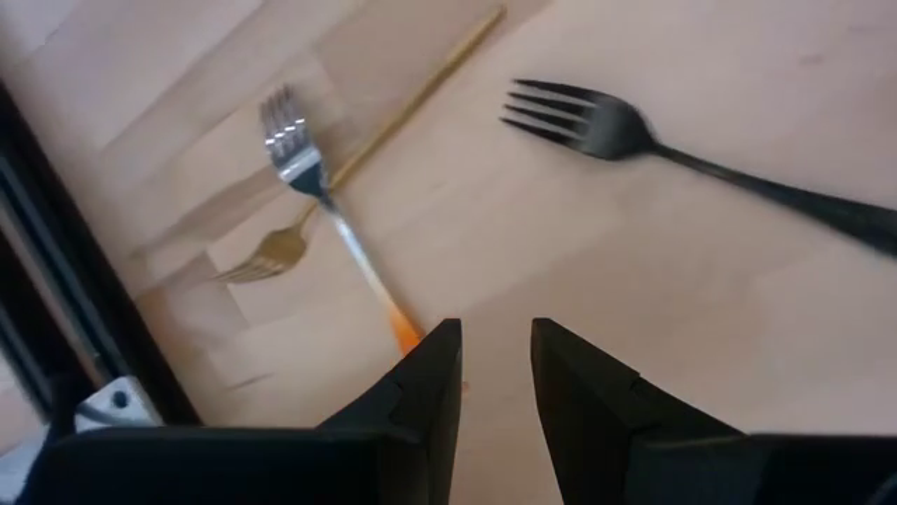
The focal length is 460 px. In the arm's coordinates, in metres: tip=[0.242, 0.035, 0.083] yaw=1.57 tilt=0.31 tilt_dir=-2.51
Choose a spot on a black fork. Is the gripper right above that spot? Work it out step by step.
Black fork: pixel (580, 118)
Where the gripper would land: (516, 278)
Gap right in the picture: about 0.026 m
Gap up in the picture: about 0.068 m
Picture right, in the arm's axes = (cos(yaw), sin(yaw)) = (cos(1.57), sin(1.57)) = (0.001, 1.000)
Picture up, in the arm's axes = (-sin(yaw), cos(yaw)) = (-1.000, 0.001)
Move = gap right * picture right + gap up * picture up = 0.026 * (0.001, 1.000) + 0.068 * (-1.000, 0.001) = (-0.068, 0.026) m
Target = tip + move = (0.242, 0.035) + (-0.068, 0.026) = (0.174, 0.061) m
Distance to move = sqrt((-0.068)^2 + 0.026^2) = 0.073 m
Lined up (within 0.02 m)? 0.073 >= 0.02, so no
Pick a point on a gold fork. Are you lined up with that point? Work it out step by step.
Gold fork: pixel (278, 253)
Where the gripper would land: (516, 278)
Gap right in the picture: about -0.121 m
Gap up in the picture: about 0.010 m
Picture right, in the arm's axes = (cos(yaw), sin(yaw)) = (cos(1.57), sin(1.57)) = (0.001, 1.000)
Picture up, in the arm's axes = (-sin(yaw), cos(yaw)) = (-1.000, 0.001)
Move = gap right * picture right + gap up * picture up = -0.121 * (0.001, 1.000) + 0.010 * (-1.000, 0.001) = (-0.010, -0.121) m
Target = tip + move = (0.242, 0.035) + (-0.010, -0.121) = (0.232, -0.086) m
Distance to move = sqrt((-0.010)^2 + (-0.121)^2) = 0.121 m
Lined up (within 0.02 m)? 0.121 >= 0.02, so no
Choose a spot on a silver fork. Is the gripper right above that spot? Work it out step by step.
Silver fork: pixel (295, 153)
Where the gripper would land: (516, 278)
Gap right in the picture: about -0.106 m
Gap up in the picture: about 0.059 m
Picture right, in the arm's axes = (cos(yaw), sin(yaw)) = (cos(1.57), sin(1.57)) = (0.001, 1.000)
Picture up, in the arm's axes = (-sin(yaw), cos(yaw)) = (-1.000, 0.001)
Move = gap right * picture right + gap up * picture up = -0.106 * (0.001, 1.000) + 0.059 * (-1.000, 0.001) = (-0.059, -0.106) m
Target = tip + move = (0.242, 0.035) + (-0.059, -0.106) = (0.183, -0.071) m
Distance to move = sqrt((-0.059)^2 + (-0.106)^2) = 0.121 m
Lined up (within 0.02 m)? 0.121 >= 0.02, so no
